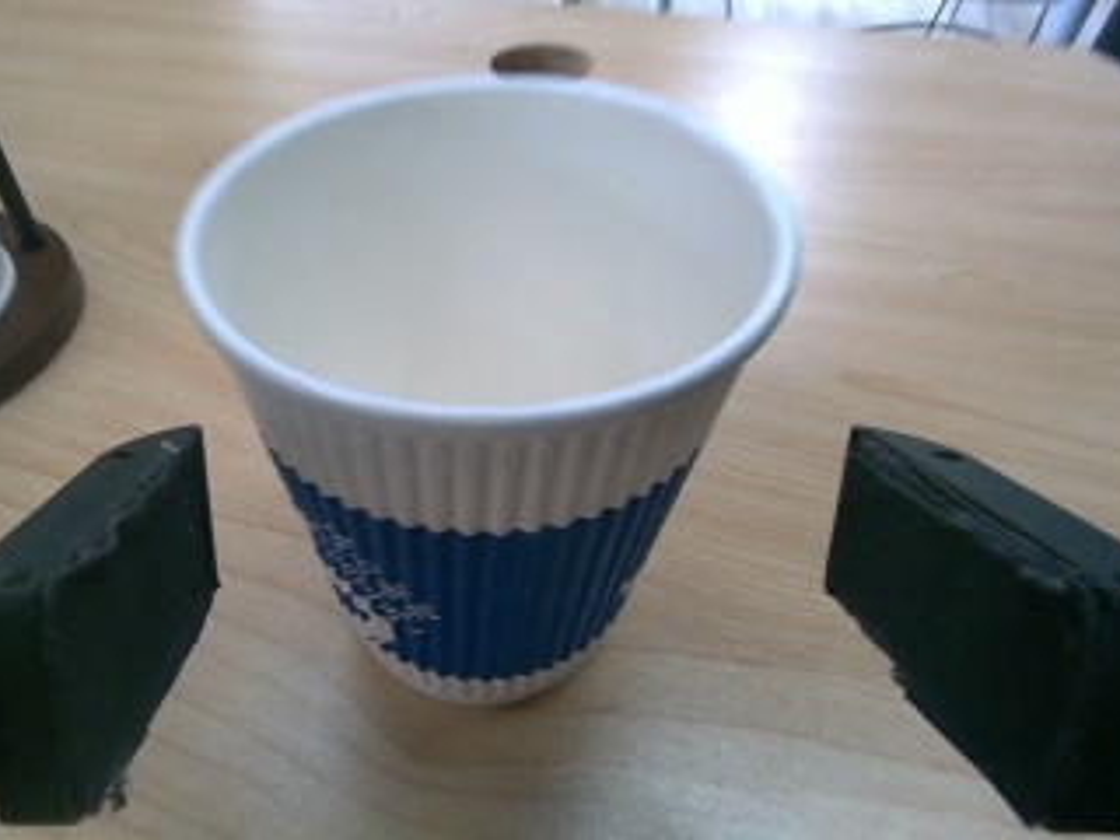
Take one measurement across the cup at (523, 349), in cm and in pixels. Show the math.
Physical size ~ 7.2 cm
Opposite edges: (282, 473), (790, 213)
Apparent size = sqrt((790 - 282)**2 + (473 - 213)**2) = 571 px
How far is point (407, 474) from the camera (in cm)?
8.6
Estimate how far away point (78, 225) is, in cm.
26.9
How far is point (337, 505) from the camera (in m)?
0.10
